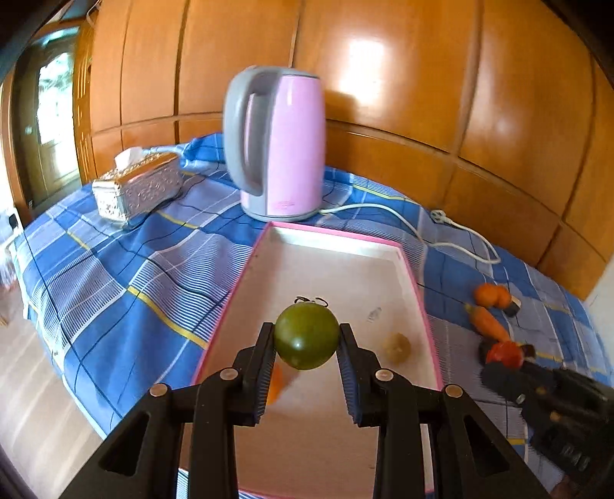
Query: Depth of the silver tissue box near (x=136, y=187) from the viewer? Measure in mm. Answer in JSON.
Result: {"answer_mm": 310}
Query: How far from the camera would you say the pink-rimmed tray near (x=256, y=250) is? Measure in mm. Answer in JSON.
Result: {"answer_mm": 271}
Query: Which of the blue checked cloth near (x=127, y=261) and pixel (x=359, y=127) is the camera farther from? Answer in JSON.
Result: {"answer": "pixel (x=359, y=127)"}
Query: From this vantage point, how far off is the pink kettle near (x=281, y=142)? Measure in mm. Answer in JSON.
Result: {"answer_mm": 287}
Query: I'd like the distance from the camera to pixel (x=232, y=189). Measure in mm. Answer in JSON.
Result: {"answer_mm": 454}
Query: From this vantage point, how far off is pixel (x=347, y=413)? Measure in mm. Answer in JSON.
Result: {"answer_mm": 158}
